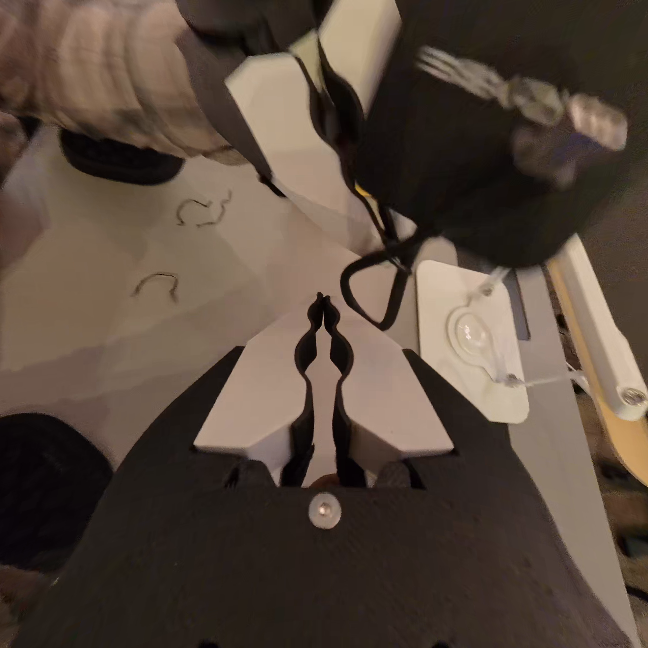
Which is closer: point <320, 154>, point <416, 140>? Answer in a sentence. Answer: For point <320, 154> versus point <416, 140>, closer to the camera is point <416, 140>.
How far from the camera would you say point <355, 203> is (metres)? Answer in a sentence. Answer: The depth of point <355, 203> is 0.10m.
How much distance separates the camera from point <437, 159> (metres)? Answer in a sentence. Answer: Point <437, 159> lies at roughly 0.06m from the camera.
Depth estimate for point <111, 28>, please. I need it in metres. Answer in a sentence. Answer: Relative to the camera, point <111, 28> sits at a depth of 0.21m.
